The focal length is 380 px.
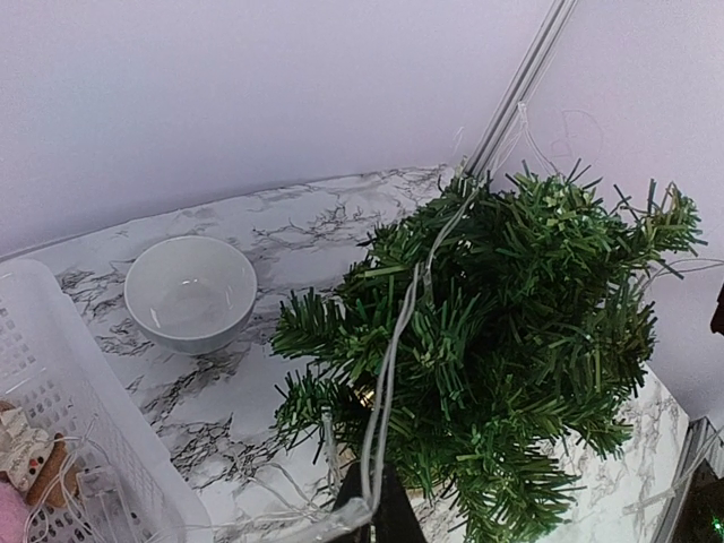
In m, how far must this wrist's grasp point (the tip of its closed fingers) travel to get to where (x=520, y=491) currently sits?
0.079

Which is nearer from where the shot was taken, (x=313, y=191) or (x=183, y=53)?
(x=183, y=53)

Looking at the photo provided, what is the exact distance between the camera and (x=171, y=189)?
1.420 ft

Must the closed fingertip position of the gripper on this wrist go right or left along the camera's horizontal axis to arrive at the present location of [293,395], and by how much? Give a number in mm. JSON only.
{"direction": "left", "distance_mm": 36}

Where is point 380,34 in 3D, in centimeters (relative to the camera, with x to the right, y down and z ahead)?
(1.5, -32.3, 43.4)

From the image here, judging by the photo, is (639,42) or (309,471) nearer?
(309,471)

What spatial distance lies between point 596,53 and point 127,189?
785 millimetres

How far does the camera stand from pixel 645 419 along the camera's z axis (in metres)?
0.452

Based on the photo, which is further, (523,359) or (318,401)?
(318,401)

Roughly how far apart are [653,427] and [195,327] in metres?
0.640

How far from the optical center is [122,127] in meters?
0.331

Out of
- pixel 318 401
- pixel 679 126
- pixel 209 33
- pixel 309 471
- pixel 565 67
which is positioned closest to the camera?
pixel 318 401

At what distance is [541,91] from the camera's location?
2.120 feet

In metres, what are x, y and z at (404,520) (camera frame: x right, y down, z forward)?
(0.007, 0.047, 0.064)

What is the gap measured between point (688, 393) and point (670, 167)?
0.426 m

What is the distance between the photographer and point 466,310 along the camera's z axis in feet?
0.467

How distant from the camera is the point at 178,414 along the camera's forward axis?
0.942ft

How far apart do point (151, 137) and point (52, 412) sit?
303 mm

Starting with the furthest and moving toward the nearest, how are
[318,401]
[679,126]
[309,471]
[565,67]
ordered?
[565,67] > [679,126] > [309,471] > [318,401]

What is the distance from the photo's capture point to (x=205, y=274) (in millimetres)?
349

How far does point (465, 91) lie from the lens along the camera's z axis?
2.016 feet

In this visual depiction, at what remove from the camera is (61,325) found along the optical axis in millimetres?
203

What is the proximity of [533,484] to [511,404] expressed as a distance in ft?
0.145

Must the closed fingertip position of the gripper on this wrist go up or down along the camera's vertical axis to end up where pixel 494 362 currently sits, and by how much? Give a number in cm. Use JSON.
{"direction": "up", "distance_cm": 2.2}

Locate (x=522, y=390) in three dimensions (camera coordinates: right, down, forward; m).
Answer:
(0.055, 0.040, 0.127)

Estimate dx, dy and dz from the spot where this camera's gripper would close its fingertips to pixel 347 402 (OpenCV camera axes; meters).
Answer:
(-0.011, 0.004, 0.077)

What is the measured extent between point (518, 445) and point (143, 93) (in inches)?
17.12
